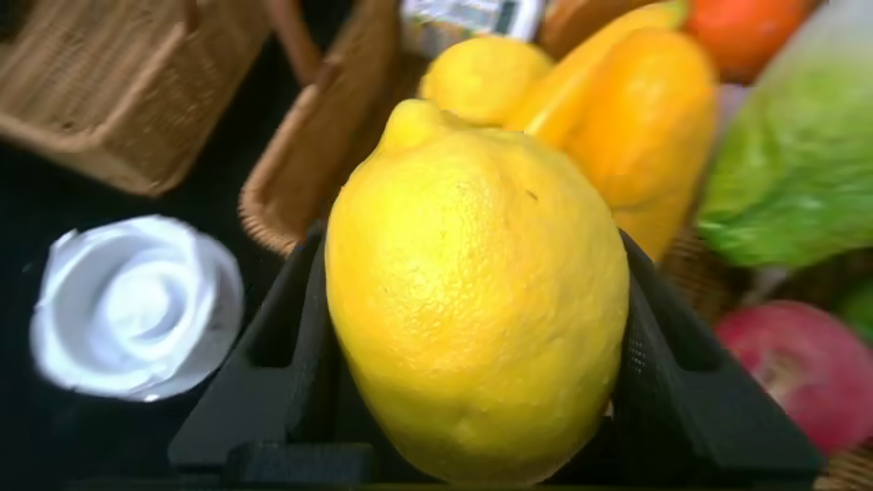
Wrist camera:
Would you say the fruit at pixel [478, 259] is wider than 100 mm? Nope
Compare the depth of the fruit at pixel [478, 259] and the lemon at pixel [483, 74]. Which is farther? lemon
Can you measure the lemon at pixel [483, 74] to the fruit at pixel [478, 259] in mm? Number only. 186
